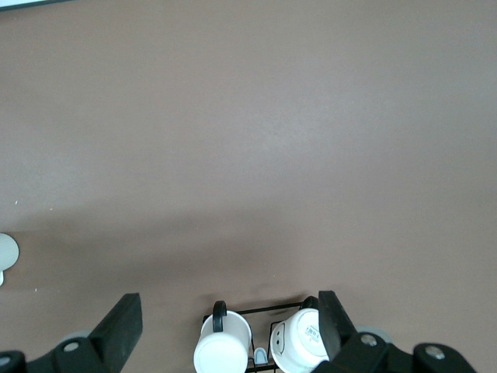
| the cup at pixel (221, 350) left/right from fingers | Left: 32 millimetres. |
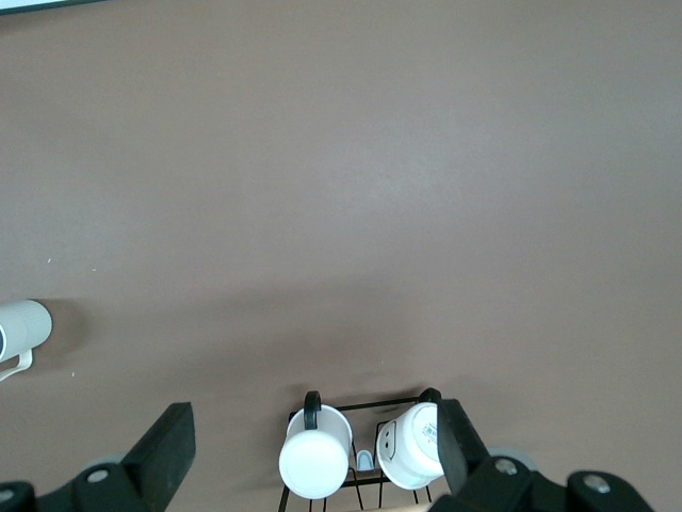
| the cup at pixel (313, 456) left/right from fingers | Left: 23 millimetres. |
